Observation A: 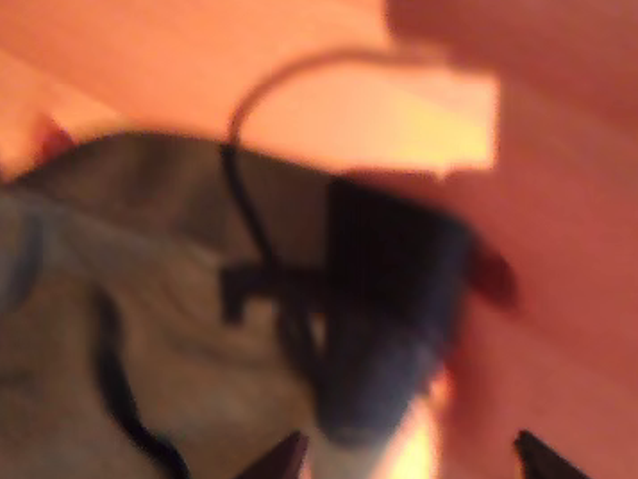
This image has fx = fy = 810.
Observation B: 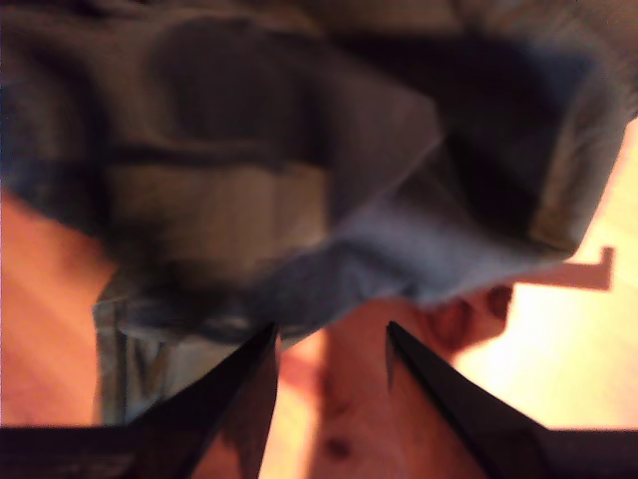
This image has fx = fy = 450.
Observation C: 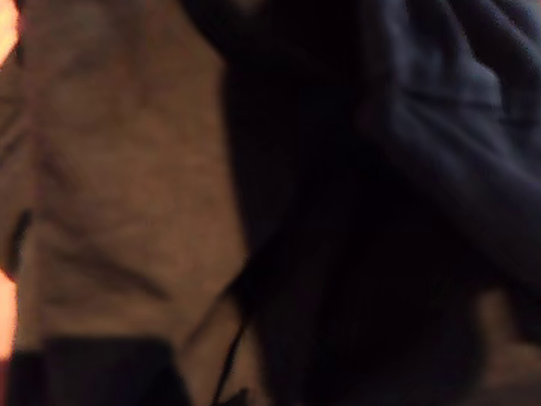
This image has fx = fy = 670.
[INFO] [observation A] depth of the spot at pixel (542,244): 8.9 in
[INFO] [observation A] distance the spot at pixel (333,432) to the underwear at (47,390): 3.9 in
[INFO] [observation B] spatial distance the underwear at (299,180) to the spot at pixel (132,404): 6.2 in
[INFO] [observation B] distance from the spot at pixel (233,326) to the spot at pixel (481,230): 4.9 in
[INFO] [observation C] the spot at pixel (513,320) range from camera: 6.6 in
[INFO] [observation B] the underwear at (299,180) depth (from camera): 7.8 in
